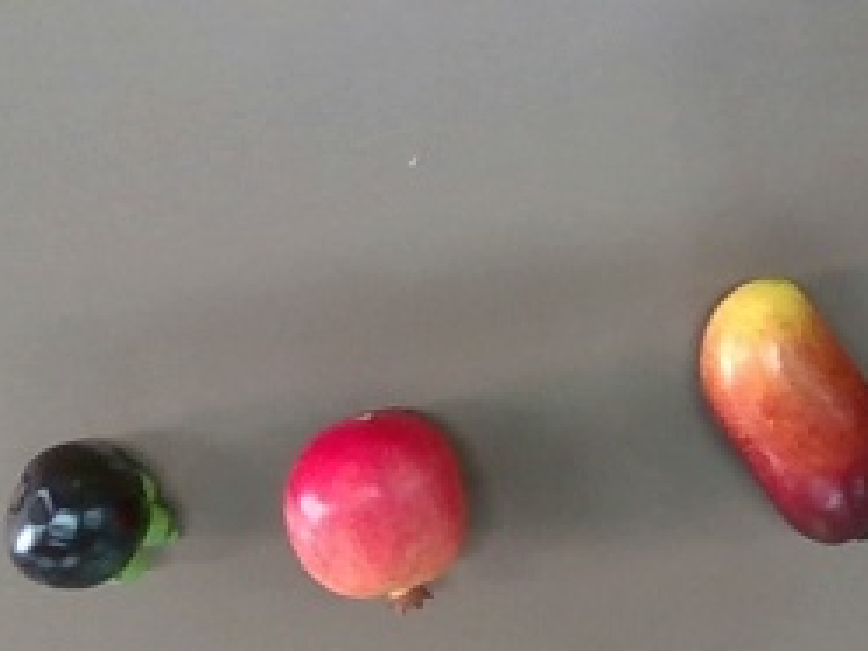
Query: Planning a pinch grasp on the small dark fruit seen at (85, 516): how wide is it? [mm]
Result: 69
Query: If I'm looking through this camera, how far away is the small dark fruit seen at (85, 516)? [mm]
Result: 570
